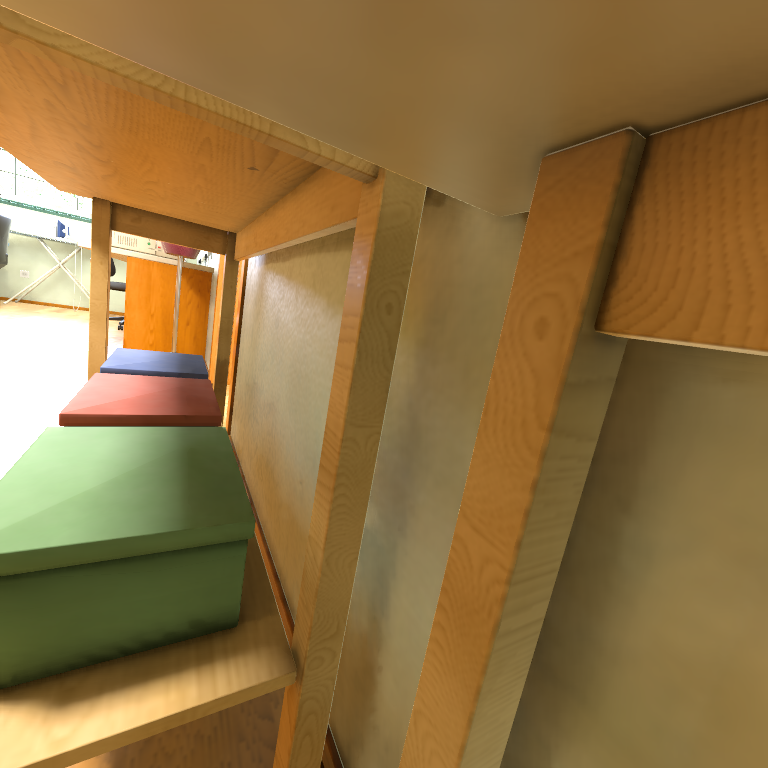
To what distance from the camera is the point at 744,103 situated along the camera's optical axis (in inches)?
4.74

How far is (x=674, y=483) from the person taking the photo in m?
0.188

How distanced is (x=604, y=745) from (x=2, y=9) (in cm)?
51.7

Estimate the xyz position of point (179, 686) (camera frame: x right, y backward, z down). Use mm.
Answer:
(-197, -348, 292)

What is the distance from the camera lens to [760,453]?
0.162 metres

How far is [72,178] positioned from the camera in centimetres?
86.3

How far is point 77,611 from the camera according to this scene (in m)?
0.334

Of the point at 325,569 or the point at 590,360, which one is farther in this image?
the point at 325,569

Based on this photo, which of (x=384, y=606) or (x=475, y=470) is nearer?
(x=475, y=470)

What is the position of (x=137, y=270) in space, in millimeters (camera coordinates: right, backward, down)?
(-1673, -2445, -770)

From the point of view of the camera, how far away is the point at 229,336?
1310 mm

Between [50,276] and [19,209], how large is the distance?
78.8 centimetres

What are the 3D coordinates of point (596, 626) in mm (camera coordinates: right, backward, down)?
(128, -217, 146)

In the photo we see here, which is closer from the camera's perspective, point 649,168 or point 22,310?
point 649,168

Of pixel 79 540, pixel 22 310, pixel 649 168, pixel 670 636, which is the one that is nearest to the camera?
pixel 649 168

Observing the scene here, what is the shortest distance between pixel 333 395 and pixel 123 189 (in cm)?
93.0

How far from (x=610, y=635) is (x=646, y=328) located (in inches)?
7.27

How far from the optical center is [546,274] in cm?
16.8

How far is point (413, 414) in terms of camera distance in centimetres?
39.3

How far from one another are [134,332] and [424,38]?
9.810 feet

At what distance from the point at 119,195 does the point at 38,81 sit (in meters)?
0.657

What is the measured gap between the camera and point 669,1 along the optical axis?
9.1 cm

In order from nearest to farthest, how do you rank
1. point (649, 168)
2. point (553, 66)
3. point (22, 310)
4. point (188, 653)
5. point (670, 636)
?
point (553, 66) → point (649, 168) → point (670, 636) → point (188, 653) → point (22, 310)
